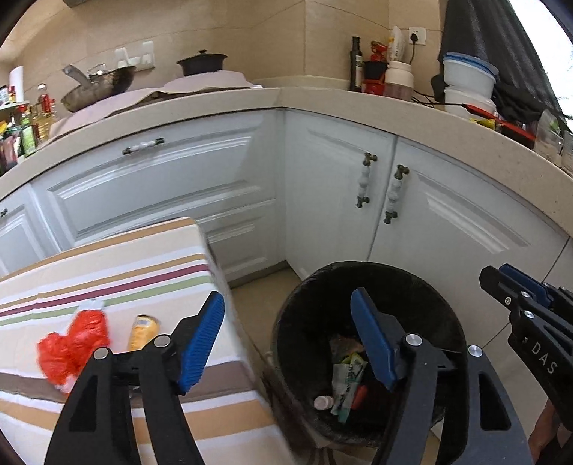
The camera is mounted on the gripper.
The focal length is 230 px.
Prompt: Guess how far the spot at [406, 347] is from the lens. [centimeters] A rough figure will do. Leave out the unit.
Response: 7

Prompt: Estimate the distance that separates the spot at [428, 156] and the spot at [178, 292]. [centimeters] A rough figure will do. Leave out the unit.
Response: 40

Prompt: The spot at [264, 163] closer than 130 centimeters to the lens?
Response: yes

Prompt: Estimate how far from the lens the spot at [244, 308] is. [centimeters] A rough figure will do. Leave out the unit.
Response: 88

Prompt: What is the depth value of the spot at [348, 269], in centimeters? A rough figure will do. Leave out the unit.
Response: 35

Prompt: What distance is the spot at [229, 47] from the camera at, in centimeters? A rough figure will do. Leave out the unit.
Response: 84

